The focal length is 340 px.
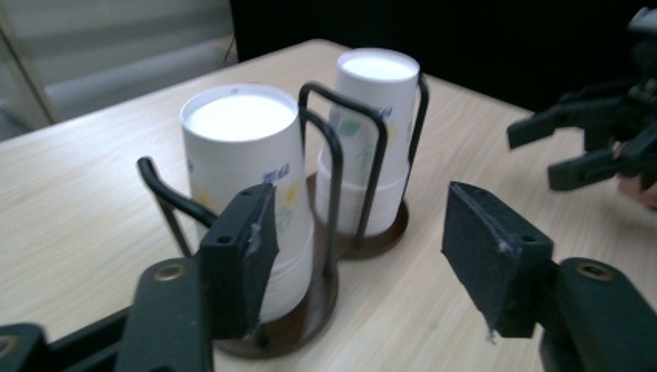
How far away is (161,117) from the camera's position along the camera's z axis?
1.364ft

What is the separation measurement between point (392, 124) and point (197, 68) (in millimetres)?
1863

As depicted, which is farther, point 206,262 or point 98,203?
point 98,203

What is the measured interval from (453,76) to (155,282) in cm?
76.7

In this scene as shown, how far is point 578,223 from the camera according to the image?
1.064 feet

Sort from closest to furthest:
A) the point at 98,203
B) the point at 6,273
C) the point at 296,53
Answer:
the point at 6,273
the point at 98,203
the point at 296,53

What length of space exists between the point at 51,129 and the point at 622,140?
1.874 ft

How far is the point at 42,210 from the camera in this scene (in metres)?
0.289

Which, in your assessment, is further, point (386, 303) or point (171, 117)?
point (171, 117)

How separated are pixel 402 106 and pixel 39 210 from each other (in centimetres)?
31.5

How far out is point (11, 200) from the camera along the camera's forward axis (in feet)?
0.964

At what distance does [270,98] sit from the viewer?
0.171 metres

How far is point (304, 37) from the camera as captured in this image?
0.958 m

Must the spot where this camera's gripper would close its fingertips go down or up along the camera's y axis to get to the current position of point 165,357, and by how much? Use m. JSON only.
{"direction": "down", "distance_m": 0.017}

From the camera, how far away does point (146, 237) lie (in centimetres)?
27.6

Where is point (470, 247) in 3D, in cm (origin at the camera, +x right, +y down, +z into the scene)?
(3.6, 1.6, 8.6)

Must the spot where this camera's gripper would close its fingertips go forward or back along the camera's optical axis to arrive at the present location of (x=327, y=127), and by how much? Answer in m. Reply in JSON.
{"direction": "forward", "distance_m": 0.069}

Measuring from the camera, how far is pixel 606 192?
0.364 m

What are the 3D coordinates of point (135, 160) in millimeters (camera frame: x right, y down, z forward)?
(-202, -27, 349)

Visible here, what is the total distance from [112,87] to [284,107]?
1.730 meters

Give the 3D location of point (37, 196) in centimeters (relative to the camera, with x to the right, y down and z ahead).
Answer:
(-26.2, 0.9, 30.1)

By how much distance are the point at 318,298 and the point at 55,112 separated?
1.594 meters

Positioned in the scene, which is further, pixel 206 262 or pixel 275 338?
pixel 275 338

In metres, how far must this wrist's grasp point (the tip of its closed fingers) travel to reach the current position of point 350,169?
0.126

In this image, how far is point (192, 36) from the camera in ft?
5.346

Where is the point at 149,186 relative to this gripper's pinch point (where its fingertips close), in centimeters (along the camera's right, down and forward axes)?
(-8.3, -0.7, 2.4)

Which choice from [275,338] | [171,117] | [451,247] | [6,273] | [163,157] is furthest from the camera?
[171,117]
